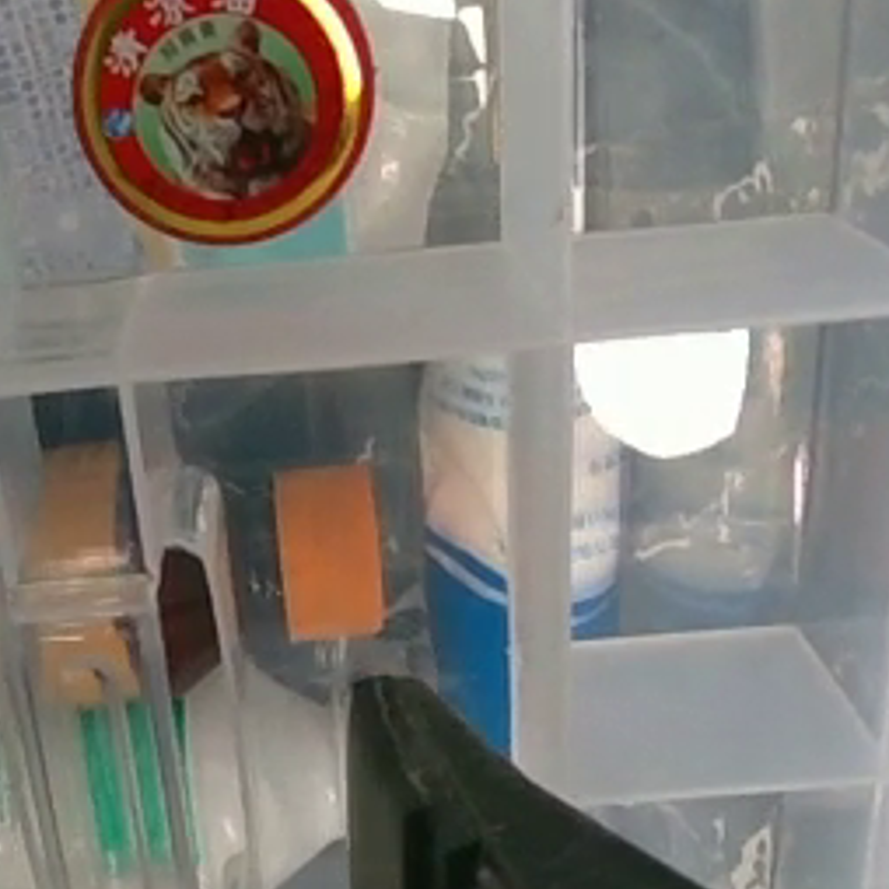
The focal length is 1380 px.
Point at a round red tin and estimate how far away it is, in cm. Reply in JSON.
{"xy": [222, 82], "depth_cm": 11.5}
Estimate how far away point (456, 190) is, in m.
0.225
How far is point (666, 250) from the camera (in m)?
0.120
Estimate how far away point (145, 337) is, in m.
0.118
